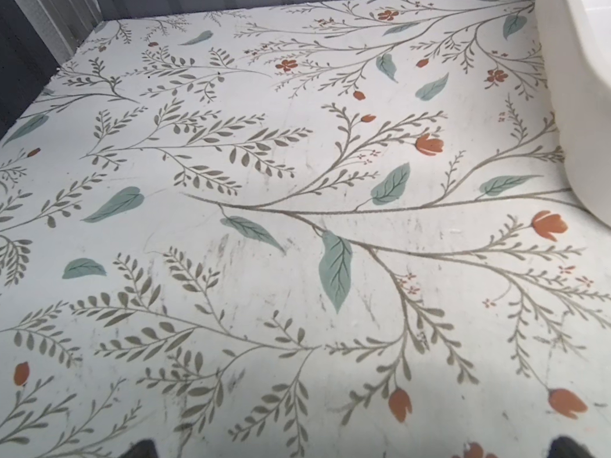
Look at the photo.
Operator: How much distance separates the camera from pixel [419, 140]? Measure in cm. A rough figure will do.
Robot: Approximately 21 centimeters.
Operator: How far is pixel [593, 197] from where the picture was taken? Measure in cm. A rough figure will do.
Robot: Approximately 15 centimeters.
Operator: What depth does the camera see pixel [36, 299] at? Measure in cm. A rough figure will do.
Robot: Approximately 20 centimeters.
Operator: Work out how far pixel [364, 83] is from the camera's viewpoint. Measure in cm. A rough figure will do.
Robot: Approximately 26 centimeters.
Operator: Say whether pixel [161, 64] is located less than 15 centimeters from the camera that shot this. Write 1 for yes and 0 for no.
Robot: 0
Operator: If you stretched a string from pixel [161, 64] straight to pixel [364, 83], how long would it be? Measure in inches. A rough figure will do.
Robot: Approximately 6 inches.
